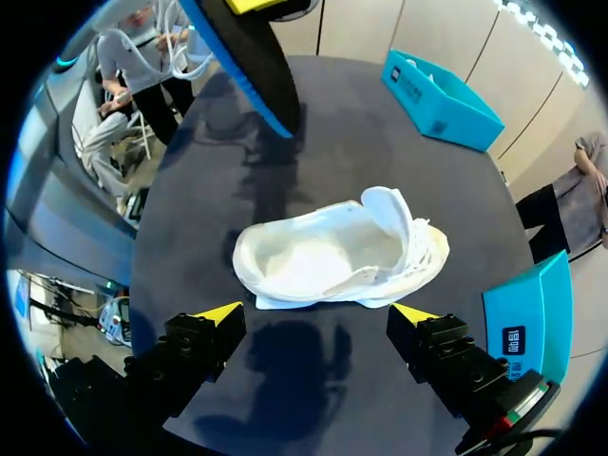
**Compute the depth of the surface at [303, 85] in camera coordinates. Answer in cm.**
47.7 cm

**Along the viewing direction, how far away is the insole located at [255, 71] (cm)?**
6.2 cm

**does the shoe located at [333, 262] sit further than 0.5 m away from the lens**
no

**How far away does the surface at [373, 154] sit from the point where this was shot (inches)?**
14.7 in

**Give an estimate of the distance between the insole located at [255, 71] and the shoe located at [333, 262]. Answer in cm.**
22.3 cm

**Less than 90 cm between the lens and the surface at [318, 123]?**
yes

